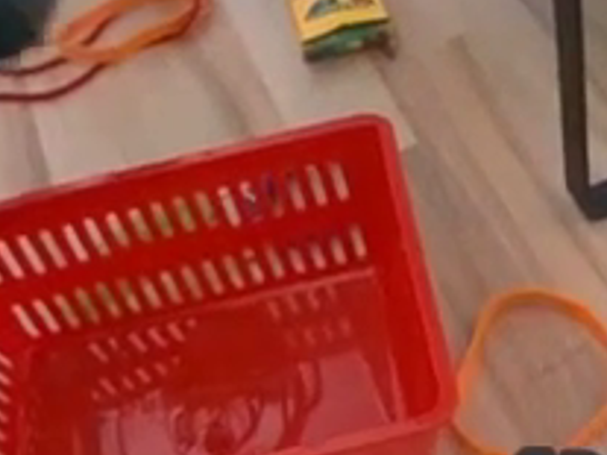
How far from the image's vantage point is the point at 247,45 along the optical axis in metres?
0.431

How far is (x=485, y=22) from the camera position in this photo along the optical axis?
404mm

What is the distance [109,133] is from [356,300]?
147 mm

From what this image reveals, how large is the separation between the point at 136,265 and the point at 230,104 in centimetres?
11.3

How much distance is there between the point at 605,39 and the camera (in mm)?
379

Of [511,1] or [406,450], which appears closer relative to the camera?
[406,450]

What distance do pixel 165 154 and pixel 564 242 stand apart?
0.541 feet

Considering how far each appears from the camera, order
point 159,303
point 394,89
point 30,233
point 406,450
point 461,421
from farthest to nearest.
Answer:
point 394,89 → point 159,303 → point 30,233 → point 461,421 → point 406,450

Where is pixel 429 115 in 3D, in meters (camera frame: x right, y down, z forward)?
(0.050, -0.043, 0.373)

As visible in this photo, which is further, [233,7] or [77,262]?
[233,7]

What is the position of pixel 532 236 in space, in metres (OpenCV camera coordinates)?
(0.079, 0.003, 0.320)

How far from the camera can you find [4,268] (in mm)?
311

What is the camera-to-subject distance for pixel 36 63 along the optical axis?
45.7 centimetres

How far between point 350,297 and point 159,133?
0.416 ft

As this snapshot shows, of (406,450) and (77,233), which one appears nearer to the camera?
(406,450)

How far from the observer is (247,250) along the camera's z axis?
0.317 m

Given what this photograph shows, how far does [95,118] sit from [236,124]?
63 millimetres

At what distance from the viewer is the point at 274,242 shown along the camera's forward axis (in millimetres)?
315

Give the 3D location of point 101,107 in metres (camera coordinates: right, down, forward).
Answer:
(-0.081, -0.049, 0.426)

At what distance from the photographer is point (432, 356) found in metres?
0.237

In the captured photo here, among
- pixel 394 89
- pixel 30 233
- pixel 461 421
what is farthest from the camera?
pixel 394 89

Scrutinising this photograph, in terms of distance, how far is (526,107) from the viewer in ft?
1.195

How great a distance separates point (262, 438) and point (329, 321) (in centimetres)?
4.5
